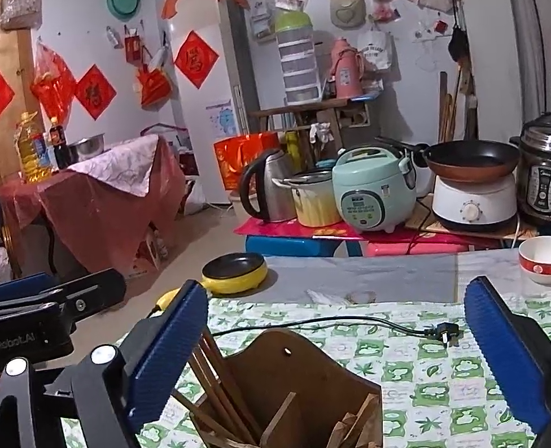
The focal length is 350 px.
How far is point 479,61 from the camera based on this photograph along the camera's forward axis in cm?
165.0

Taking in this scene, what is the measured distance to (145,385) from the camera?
82mm

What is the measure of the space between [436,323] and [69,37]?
2928mm

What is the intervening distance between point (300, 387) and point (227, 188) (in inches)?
81.36

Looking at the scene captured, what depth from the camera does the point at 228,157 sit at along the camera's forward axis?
2145 millimetres

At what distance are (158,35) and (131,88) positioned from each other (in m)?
0.55

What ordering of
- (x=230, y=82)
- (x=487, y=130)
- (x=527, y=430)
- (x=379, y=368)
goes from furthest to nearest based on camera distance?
(x=230, y=82)
(x=487, y=130)
(x=379, y=368)
(x=527, y=430)

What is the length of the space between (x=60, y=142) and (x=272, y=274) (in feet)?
4.31

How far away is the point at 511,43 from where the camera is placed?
1497 millimetres

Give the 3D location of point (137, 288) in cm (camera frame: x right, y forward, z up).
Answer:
(-80.6, 188.3, -38.3)

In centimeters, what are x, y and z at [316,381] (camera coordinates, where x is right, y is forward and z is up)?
(2.8, 25.2, -12.4)

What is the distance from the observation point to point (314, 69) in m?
2.02

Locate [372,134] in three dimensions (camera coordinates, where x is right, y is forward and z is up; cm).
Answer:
(61.0, 209.9, 57.1)

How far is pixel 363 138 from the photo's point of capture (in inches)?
82.57

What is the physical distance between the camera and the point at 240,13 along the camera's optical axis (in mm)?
2314

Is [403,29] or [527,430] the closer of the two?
[527,430]

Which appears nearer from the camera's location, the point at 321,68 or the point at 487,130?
the point at 487,130

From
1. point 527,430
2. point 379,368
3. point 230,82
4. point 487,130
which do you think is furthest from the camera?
point 230,82

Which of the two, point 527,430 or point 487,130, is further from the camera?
point 487,130

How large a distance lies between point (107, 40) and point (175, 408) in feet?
9.66

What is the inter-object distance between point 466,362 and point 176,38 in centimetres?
273.7

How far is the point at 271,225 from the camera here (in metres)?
1.13

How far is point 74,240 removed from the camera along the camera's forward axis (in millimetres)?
1446
